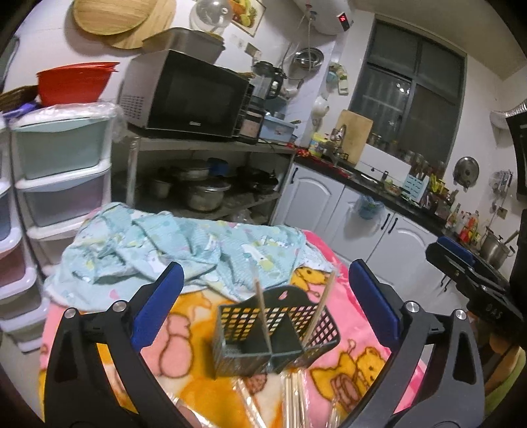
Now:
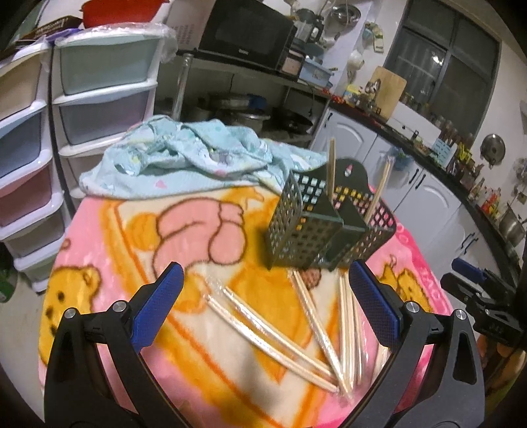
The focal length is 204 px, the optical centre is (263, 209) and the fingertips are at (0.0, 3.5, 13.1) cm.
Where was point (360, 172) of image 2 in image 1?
[297, 294]
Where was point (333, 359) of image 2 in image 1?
out of view
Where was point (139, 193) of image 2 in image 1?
[95, 305]
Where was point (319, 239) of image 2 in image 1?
[255, 361]
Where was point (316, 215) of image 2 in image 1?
[241, 355]
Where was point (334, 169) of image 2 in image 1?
[263, 303]
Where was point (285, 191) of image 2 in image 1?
[219, 320]
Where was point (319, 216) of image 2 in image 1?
[245, 355]
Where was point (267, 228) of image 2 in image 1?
[212, 341]
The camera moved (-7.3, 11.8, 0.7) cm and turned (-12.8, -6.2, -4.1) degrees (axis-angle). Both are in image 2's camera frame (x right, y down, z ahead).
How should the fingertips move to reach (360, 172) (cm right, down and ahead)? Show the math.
Same point in image 1: (297, 294)
Lens distortion: too large to triangulate
Depth ≈ 27.9 cm
Right of the camera ≈ 14.7 cm
Down from the camera ≈ -5.6 cm
Offset = (right, down, depth) − fingertips = (14.7, -5.6, 27.9) − (0.0, 3.5, 13.1) = (14.7, -9.1, 14.8) cm
Between the fingers? no
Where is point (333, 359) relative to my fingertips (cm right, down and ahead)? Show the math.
Same point in image 1: out of view, so can't triangulate
Depth ≈ 19.0 cm
Right of the camera ≈ 8.6 cm
Down from the camera ≈ 18.4 cm
Offset = (right, down, depth) − fingertips = (8.6, 18.4, 19.0) − (0.0, 3.5, 13.1) = (8.6, 14.9, 5.9) cm
Between the fingers? no
